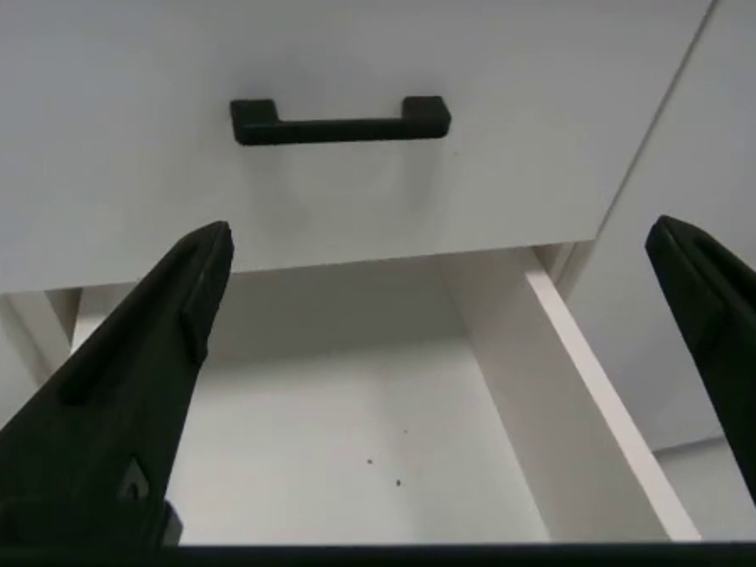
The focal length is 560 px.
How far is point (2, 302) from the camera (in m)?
0.300
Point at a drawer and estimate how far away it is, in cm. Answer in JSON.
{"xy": [59, 71], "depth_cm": 22.9}
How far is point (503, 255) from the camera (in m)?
0.446
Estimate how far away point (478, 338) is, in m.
0.508
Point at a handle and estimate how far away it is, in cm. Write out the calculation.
Pixel: (424, 122)
Opposite edges: (234, 123), (449, 119)
Span in pixels = √((449 - 234)² + (123 - 119)²) = 215 px
Actual span ≈ 10.4 cm
Depth = focal length × actual span / span in pixels = 560 × 10.4 / 215 = 27.1 cm
